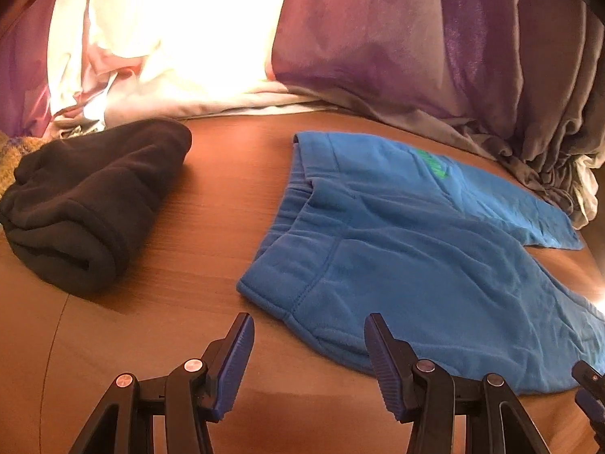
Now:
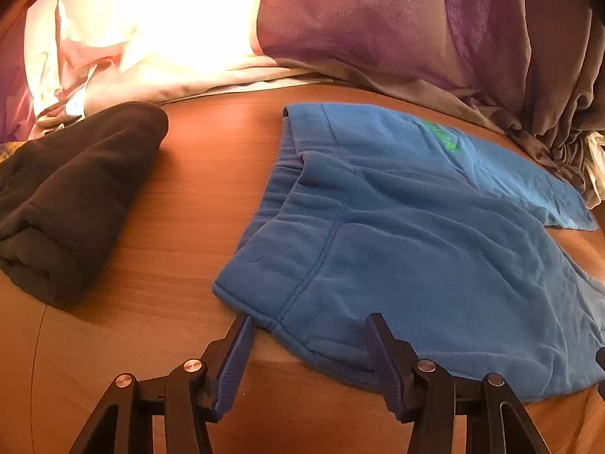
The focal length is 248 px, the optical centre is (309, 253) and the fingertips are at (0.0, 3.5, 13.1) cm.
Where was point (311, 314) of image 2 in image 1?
[317, 308]
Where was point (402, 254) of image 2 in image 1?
[391, 265]
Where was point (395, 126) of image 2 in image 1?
[391, 155]
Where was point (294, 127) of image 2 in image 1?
[303, 154]
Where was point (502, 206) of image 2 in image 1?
[480, 227]
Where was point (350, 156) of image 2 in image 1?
[350, 182]
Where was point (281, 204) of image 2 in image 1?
[292, 220]
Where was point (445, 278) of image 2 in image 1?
[425, 285]
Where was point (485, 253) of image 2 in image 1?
[462, 266]
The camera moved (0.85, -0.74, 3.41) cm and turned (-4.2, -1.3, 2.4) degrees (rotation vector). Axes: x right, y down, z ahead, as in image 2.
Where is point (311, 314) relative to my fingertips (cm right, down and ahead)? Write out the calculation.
Same point in image 1: (317, 308)
Lens distortion: small
Without the rotation = (317, 308) rotated by (4.2, 1.3, -2.4) degrees = (324, 289)
Disparity in y = 289 - 314 = -25 px
Pixels from centre = 289 - 253 = 36 px
Depth = (focal length * move down - pixels from centre * move ahead) / disparity = (248 * (-0.74) - 36 * 3.41) / (-25) = (-183.52 - 122.76) / (-25) = -306.28 / (-25) = 12.3 cm
Right of the camera = (x - centre x) * depth / focal length = (311 - 309) * 12.3 / 248 = 0.1 cm
Down from the camera = (y - centre y) * depth / focal length = (314 - 253) * 12.3 / 248 = 3.0 cm
Offset = (right, down, depth) - fingertips = (0.1, 3.0, 12.3) - (0.0, 3.5, 13.1) = (0.1, -0.5, -0.8) cm
Between the fingers? yes
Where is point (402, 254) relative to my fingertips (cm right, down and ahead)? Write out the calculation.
Same point in image 1: (391, 265)
Lens distortion: small
Without the rotation = (391, 265) rotated by (4.2, 1.3, -2.4) degrees = (397, 243)
Disparity in y = 243 - 254 = -11 px
Pixels from centre = 243 - 253 = -10 px
Depth = (focal length * move down - pixels from centre * move ahead) / disparity = (248 * (-0.74) - (-10) * 3.41) / (-11) = (-183.52 - (-34.1)) / (-11) = -149.42 / (-11) = 13.6 cm
Right of the camera: about 5.4 cm
Down from the camera: about 0.1 cm
Offset = (right, down, depth) - fingertips = (5.4, 0.1, 13.6) - (0.0, 3.5, 13.1) = (5.4, -3.4, 0.5) cm
Between the fingers? no
